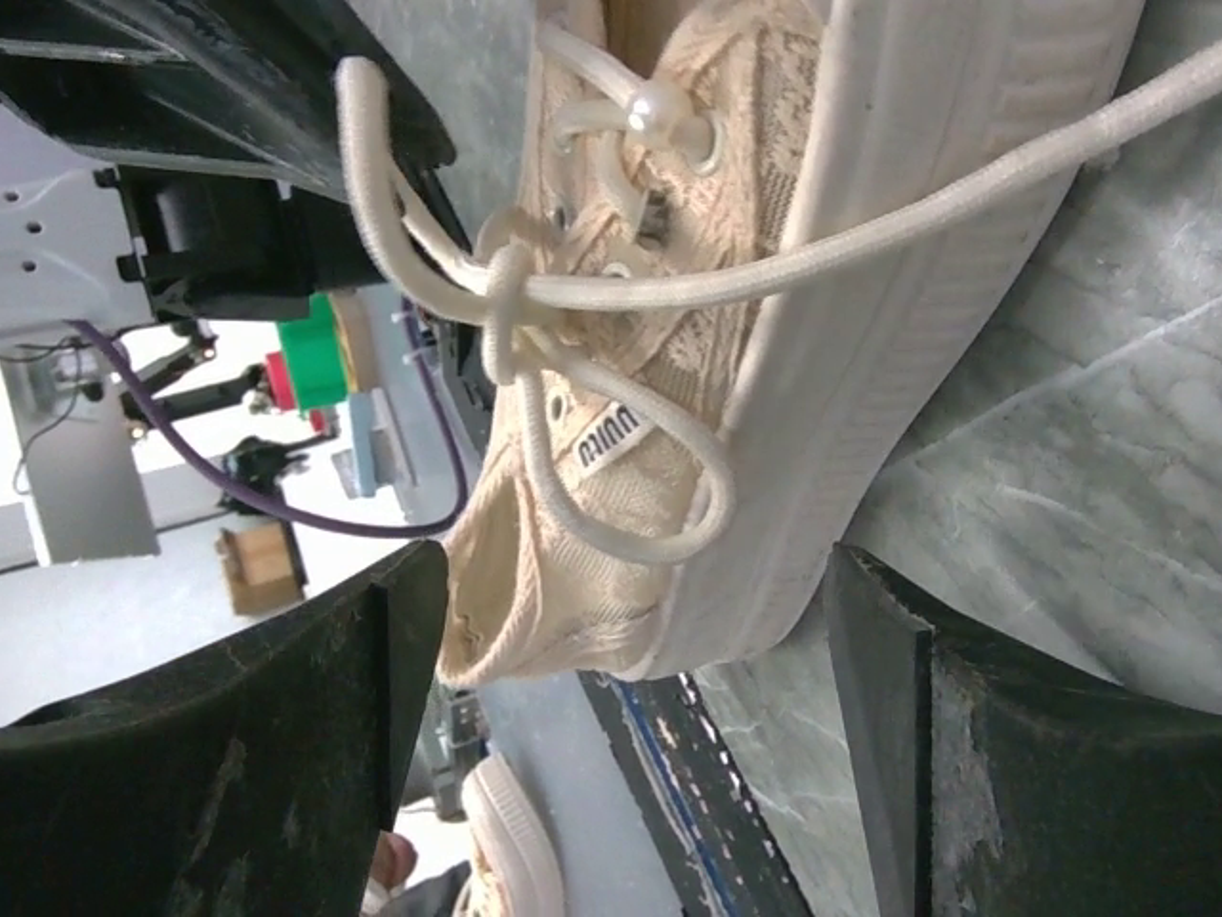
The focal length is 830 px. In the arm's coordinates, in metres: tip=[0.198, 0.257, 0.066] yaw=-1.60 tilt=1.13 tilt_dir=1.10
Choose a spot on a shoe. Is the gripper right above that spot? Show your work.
Shoe: pixel (734, 285)
Going straight down, the gripper lands at: (654, 553)
Gap right in the picture ≈ 0.018 m
Gap up in the picture ≈ 0.054 m
Picture right, in the arm's axes = (cos(yaw), sin(yaw)) = (cos(-1.60), sin(-1.60)) = (-0.029, -1.000)
Picture up, in the arm's axes = (-sin(yaw), cos(yaw)) = (1.000, -0.029)
Move = gap right × picture right + gap up × picture up = 0.018 × (-0.029, -1.000) + 0.054 × (1.000, -0.029) = (0.053, -0.020) m
Goal = tip + move = (0.198, 0.257) + (0.053, -0.020) = (0.251, 0.237) m
Length of the move = √(0.053² + (-0.020)²) = 0.057 m
Lined up (within 0.02 m)? 0.057 ≥ 0.02, so no
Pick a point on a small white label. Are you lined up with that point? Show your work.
Small white label: pixel (621, 428)
Going straight down, the gripper lands at: (654, 553)
Gap right in the picture ≈ -0.007 m
Gap up in the picture ≈ 0.023 m
Picture right, in the arm's axes = (cos(yaw), sin(yaw)) = (cos(-1.60), sin(-1.60)) = (-0.029, -1.000)
Picture up, in the arm's axes = (-sin(yaw), cos(yaw)) = (1.000, -0.029)
Move = gap right × picture right + gap up × picture up = -0.007 × (-0.029, -1.000) + 0.023 × (1.000, -0.029) = (0.023, 0.006) m
Goal = tip + move = (0.198, 0.257) + (0.023, 0.006) = (0.221, 0.263) m
Length of the move = √(0.023² + 0.006²) = 0.024 m
Lined up (within 0.02 m)? 0.024 ≥ 0.02, so no
